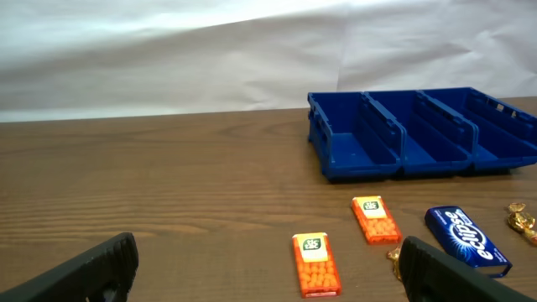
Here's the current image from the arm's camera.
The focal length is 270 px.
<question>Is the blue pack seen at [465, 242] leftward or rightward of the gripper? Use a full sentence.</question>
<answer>The side of the gripper that the blue pack seen at [465, 242] is on is the right.</answer>
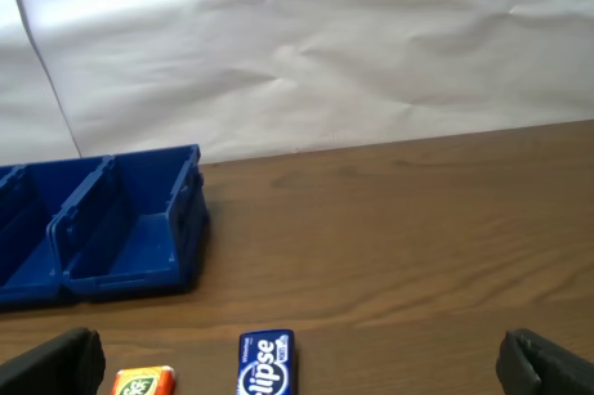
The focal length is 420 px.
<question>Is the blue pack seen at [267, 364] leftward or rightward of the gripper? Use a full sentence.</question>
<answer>The side of the gripper that the blue pack seen at [267, 364] is on is the left.</answer>
